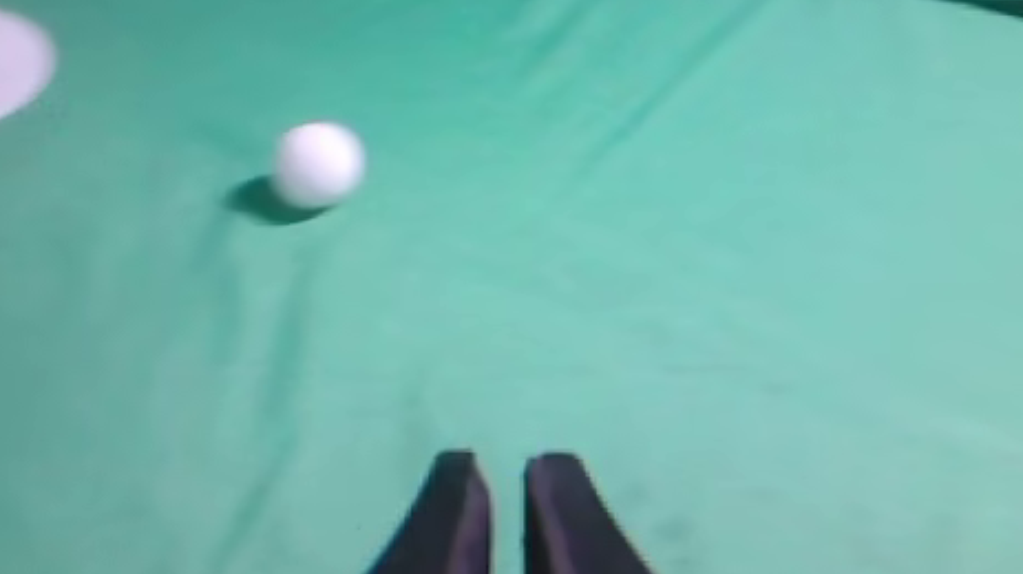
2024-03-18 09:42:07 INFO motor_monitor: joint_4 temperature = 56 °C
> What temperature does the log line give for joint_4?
56 °C
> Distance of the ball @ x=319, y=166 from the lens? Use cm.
50.0
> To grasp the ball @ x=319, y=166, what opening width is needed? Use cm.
4.3
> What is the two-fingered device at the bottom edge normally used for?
Gripping and picking up objects.
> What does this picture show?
A small white ball rests on a wrinkled green cloth, with a dark two-fingered gripper at the bottom edge and part of a pale rounded object at the upper left.
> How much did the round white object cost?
The photo can't show that.
